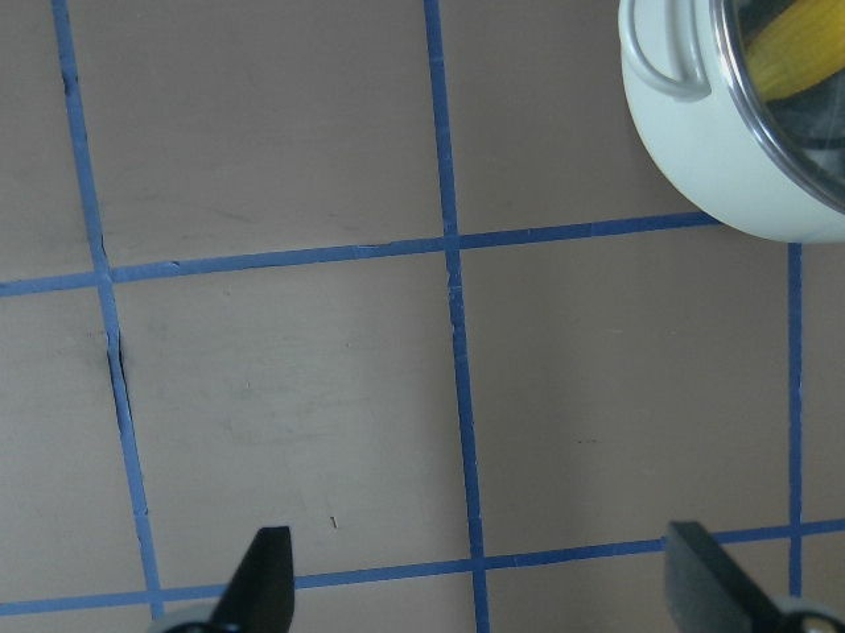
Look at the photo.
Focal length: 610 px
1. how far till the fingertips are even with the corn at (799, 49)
7.4 in
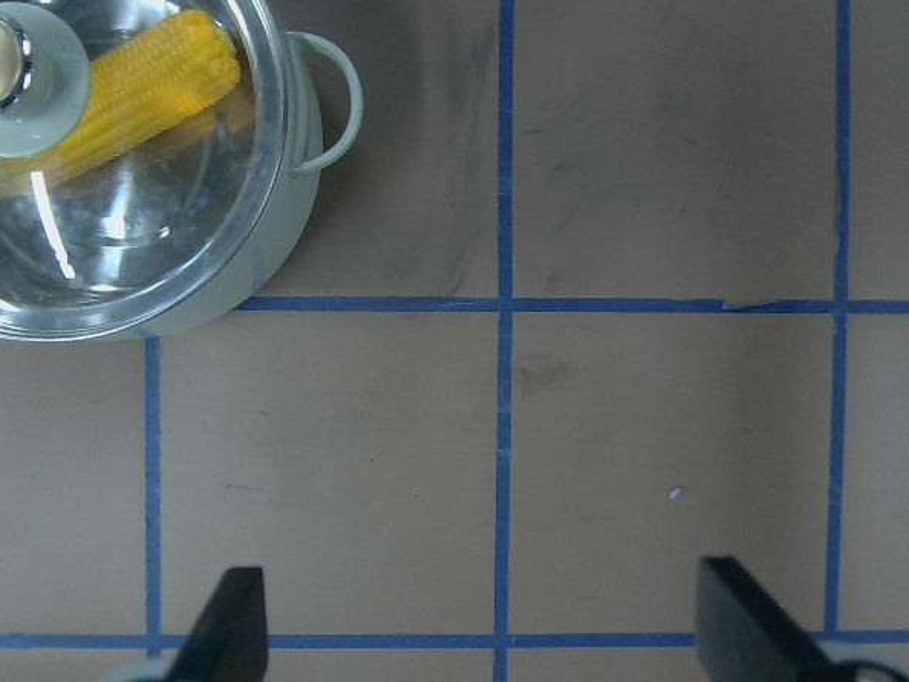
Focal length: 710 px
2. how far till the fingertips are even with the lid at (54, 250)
9.1 in
